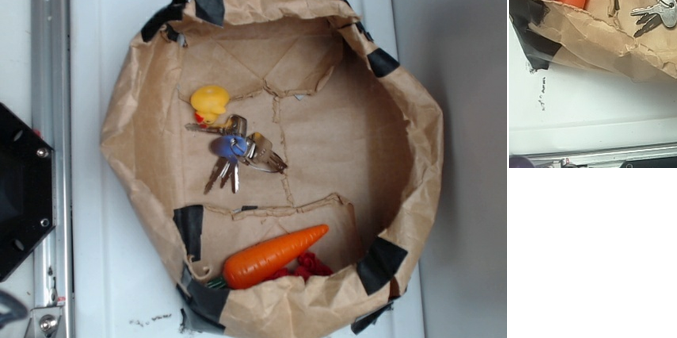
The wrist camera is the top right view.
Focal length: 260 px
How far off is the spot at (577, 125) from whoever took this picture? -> 28.8cm
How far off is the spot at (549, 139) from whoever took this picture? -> 29.1cm
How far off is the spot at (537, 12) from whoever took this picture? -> 17.2cm
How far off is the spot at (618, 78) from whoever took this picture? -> 28.3cm
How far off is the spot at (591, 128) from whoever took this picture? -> 28.4cm
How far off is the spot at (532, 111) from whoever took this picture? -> 29.7cm
